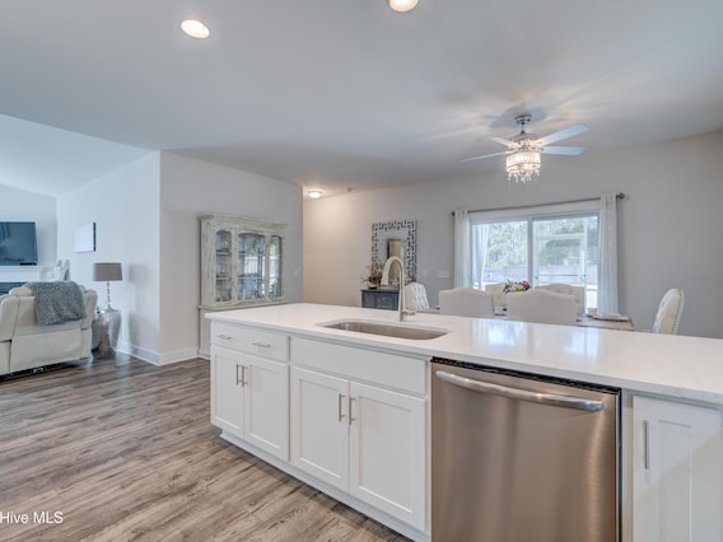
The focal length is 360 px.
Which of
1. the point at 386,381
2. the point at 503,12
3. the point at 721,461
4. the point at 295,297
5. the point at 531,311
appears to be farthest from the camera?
the point at 295,297

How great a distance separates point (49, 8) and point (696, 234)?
593 cm

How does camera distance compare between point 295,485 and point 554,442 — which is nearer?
point 554,442

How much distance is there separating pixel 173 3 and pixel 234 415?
2414 mm

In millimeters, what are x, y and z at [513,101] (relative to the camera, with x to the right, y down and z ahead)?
(1284, -1436, 3044)

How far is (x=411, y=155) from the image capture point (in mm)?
4561

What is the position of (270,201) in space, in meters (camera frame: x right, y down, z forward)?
(-1.47, -1.12, 5.74)

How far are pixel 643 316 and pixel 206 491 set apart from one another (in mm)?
4900

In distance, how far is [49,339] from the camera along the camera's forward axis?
159 inches

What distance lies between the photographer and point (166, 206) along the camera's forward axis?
14.5ft

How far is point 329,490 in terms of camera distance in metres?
1.92

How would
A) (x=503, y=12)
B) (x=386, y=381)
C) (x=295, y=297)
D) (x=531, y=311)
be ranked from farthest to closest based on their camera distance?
(x=295, y=297) > (x=531, y=311) > (x=503, y=12) > (x=386, y=381)

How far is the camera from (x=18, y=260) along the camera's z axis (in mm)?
7161

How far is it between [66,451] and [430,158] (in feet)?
14.9

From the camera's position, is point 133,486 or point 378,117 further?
point 378,117

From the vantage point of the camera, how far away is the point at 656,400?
1.08 metres

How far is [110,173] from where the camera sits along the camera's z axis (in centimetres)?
542

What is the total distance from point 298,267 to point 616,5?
518 centimetres

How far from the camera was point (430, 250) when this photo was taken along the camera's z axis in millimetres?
5936

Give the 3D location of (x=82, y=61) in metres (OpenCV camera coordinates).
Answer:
(-1.92, -1.44, 2.42)

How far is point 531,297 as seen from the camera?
2864mm

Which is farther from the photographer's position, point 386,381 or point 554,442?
point 386,381

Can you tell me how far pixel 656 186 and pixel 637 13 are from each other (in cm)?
301
